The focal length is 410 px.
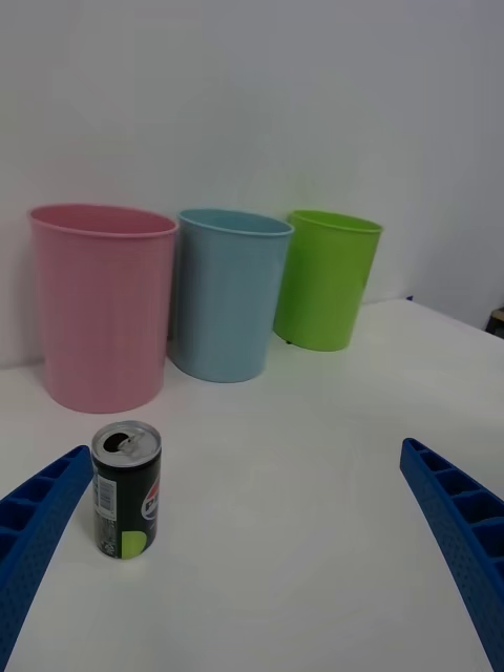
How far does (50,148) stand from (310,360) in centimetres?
48.6

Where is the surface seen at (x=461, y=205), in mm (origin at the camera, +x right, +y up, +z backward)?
(552, 348, -1072)

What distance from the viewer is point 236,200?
26.46 inches

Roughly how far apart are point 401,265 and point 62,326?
2.738 ft

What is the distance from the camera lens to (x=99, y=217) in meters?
0.531

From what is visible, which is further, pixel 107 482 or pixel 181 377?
pixel 181 377

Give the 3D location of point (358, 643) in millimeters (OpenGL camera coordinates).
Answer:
(80, -225, -302)

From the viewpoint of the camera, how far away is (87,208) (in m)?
0.521

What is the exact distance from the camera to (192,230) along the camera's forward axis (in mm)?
525

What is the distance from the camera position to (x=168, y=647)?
0.283 m

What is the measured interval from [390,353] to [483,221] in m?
0.671

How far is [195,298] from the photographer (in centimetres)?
56.1

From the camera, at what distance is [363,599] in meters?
0.332

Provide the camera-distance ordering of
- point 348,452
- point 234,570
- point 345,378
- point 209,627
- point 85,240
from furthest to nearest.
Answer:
point 345,378
point 348,452
point 85,240
point 234,570
point 209,627

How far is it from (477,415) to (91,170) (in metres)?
0.638

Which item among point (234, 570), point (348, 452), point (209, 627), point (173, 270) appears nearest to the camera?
point (209, 627)

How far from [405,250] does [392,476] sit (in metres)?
0.691

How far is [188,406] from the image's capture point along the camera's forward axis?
0.542 m

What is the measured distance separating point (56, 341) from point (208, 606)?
0.316 m

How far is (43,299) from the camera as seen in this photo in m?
0.453

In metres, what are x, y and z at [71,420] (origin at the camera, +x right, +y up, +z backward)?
(-0.211, -0.097, -0.486)

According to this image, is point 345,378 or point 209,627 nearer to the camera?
point 209,627
